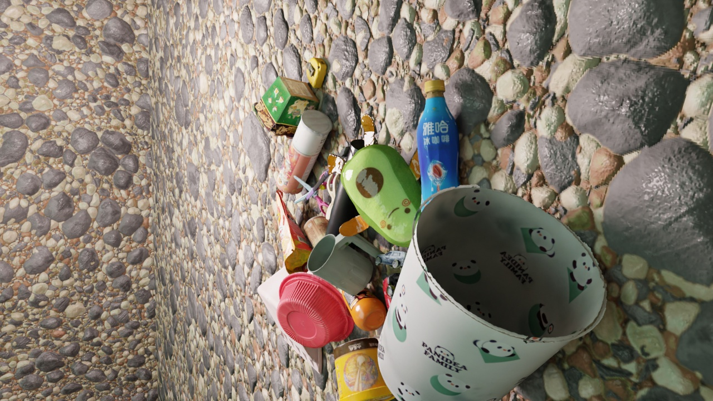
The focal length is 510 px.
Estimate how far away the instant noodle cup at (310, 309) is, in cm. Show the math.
Edges: (277, 320), (353, 321)
Actual size parallel to the image plane ≈ 16.6 cm
Size in pixels = √((353 - 277)² + (321 - 320)²) = 76 px
Distance from the camera = focal length · actual size / size in pixels = 510 · 16.6 / 76 = 111.4 cm
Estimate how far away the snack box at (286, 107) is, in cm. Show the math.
Edges: (307, 83), (266, 128)
Actual size parallel to the image plane ≈ 13.9 cm
Size in pixels = √((307 - 266)² + (128 - 83)²) = 61 px
Distance from the camera = focal length · actual size / size in pixels = 510 · 13.9 / 61 = 116.2 cm
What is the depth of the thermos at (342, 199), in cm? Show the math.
Edges: (358, 139), (338, 234)
Actual size parallel to the image plane ≈ 19.0 cm
Size in pixels = √((358 - 338)² + (234 - 139)²) = 97 px
Distance from the camera = focal length · actual size / size in pixels = 510 · 19.0 / 97 = 99.9 cm
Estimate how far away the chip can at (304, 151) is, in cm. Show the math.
Edges: (320, 111), (289, 193)
Actual size parallel to the image plane ≈ 20.0 cm
Size in pixels = √((320 - 289)² + (193 - 111)²) = 88 px
Distance from the camera = focal length · actual size / size in pixels = 510 · 20.0 / 88 = 115.9 cm
